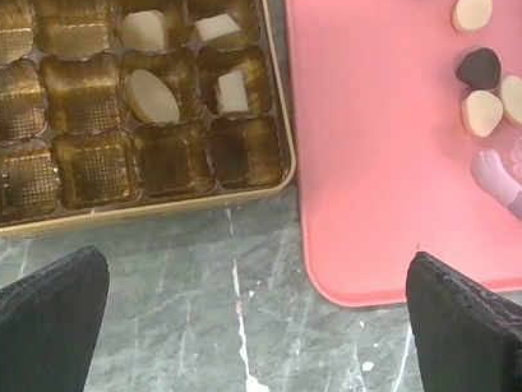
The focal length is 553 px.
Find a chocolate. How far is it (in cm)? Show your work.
Location: (481, 113)
Opposite edges: (466, 97), (496, 127)
Size in the image = √((496 − 466)² + (127 − 97)²) = 42 px
Real size ≈ 3.2 cm
Distance = focal length × real size / size in the image = 553 × 3.2 / 42 = 42.1 cm
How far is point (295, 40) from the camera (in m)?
0.39
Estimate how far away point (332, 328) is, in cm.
37.7
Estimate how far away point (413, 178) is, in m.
0.41
